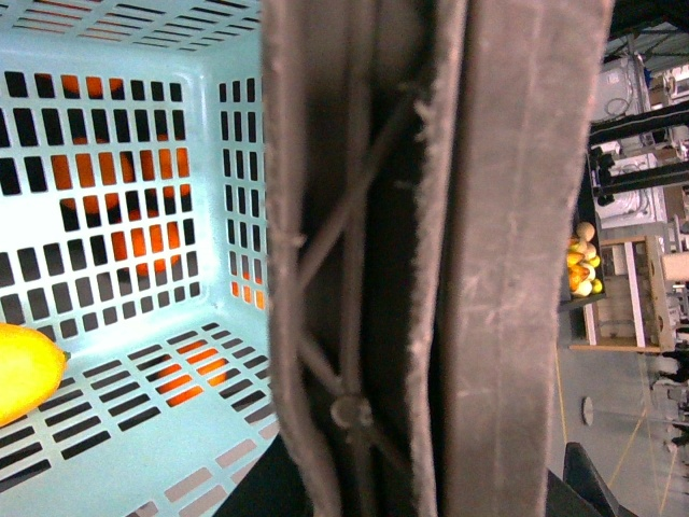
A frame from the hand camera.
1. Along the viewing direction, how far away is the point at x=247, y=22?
232 mm
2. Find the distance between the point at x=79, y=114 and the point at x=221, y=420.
208 mm
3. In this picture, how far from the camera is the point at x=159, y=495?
215 mm
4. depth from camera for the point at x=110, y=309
304 mm
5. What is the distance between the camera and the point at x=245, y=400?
278 mm
